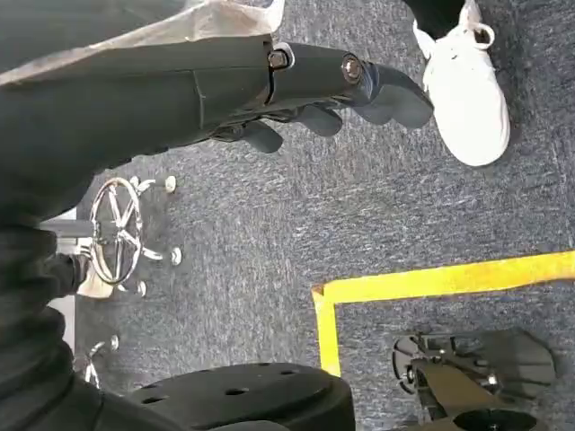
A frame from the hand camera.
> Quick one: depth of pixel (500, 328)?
It's roughly 0.512 m from the lens.
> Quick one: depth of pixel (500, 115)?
It's roughly 0.500 m from the lens.
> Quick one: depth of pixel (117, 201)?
It's roughly 1.246 m from the lens.
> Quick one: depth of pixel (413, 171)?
It's roughly 0.624 m from the lens.
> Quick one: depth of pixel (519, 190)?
It's roughly 0.510 m from the lens.
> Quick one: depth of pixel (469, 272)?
It's roughly 0.548 m from the lens.
